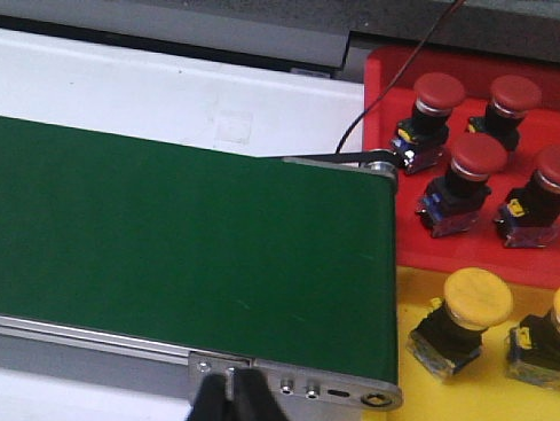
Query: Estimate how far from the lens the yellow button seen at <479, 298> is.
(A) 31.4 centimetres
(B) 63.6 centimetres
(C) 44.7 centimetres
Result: A
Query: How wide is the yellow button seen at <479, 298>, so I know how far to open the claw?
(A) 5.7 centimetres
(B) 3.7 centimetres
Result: B
